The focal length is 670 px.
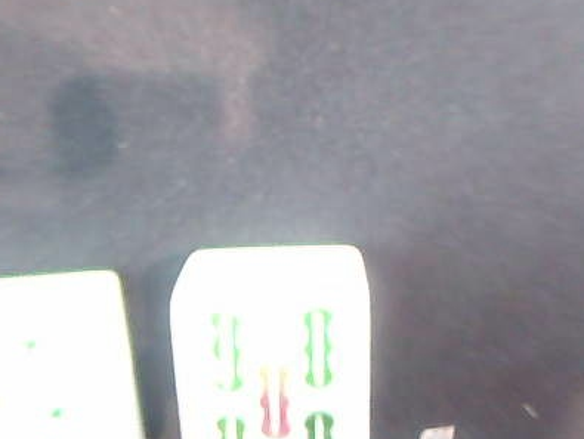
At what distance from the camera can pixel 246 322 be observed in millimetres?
115

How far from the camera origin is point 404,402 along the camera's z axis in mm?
143

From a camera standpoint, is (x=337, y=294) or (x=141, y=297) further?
(x=141, y=297)

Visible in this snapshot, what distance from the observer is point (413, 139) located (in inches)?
4.90

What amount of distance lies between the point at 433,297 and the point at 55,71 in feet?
0.274

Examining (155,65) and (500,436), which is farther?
(500,436)

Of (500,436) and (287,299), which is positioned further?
(500,436)

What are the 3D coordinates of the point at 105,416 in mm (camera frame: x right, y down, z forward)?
(-33, 35, 123)

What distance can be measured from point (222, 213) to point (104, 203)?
0.073 ft

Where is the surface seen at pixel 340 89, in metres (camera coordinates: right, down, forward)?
(0.009, -0.024, 0.122)

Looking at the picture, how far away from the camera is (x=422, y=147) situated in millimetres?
125

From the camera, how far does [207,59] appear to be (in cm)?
12.1

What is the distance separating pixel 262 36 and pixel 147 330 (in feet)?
0.208

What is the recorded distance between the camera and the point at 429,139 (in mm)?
124

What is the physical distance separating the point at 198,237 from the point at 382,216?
0.118 feet

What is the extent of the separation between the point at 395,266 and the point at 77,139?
0.065 m

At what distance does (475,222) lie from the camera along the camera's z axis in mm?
130

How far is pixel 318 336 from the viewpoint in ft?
0.374

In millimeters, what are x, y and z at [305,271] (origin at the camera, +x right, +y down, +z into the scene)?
(2, 9, 119)

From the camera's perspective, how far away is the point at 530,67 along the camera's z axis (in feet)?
0.392

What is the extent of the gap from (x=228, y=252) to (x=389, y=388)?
0.046 m
